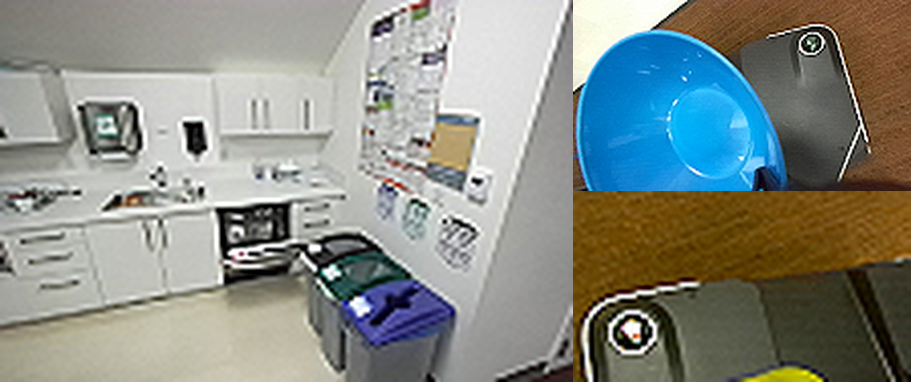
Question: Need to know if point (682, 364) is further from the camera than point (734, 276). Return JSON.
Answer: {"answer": false}

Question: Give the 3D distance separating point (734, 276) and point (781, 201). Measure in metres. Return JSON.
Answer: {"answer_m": 0.229}

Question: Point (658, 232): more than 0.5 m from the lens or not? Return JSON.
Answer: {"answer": true}

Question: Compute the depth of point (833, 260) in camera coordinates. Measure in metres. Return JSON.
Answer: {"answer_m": 0.705}

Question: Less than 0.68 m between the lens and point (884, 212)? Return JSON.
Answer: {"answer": false}

